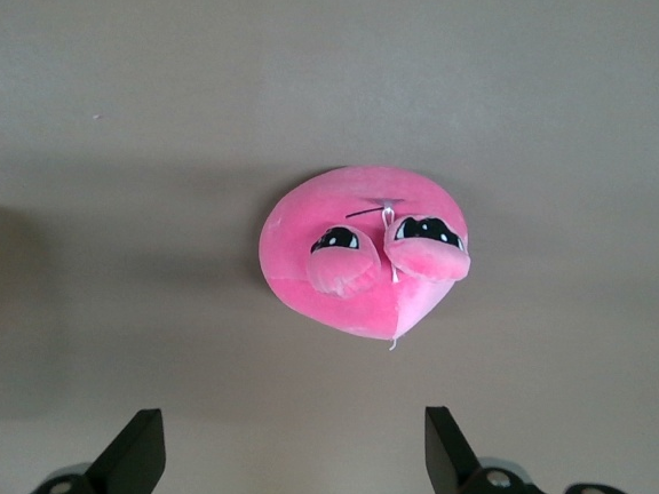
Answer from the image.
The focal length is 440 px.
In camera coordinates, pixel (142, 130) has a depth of 43.3 centimetres.
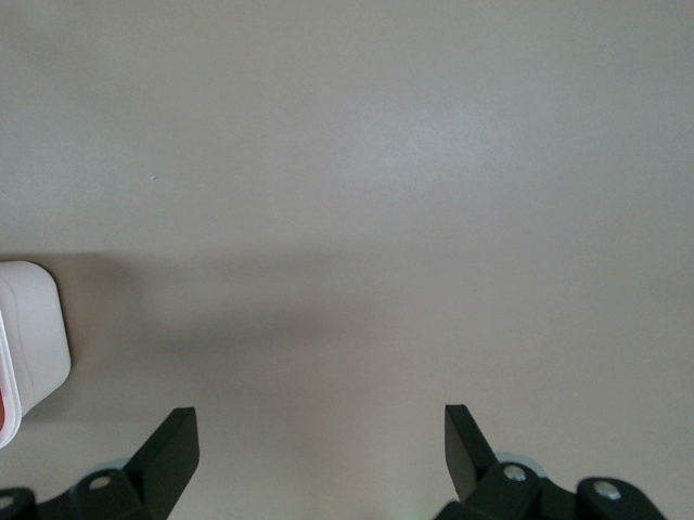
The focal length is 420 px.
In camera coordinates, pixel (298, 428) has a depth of 63.0 centimetres.
